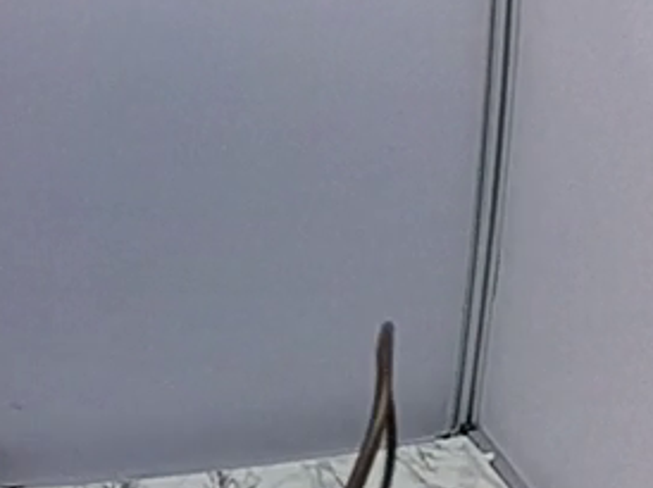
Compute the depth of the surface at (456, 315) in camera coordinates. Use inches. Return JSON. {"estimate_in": 45.4}
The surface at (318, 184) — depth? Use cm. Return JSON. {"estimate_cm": 102.8}
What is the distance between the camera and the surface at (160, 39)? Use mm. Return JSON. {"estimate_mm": 908}
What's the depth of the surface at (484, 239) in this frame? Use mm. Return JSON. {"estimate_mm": 1109}
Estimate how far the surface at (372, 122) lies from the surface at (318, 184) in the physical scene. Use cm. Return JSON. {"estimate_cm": 10.4}
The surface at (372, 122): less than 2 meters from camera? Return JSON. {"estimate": true}
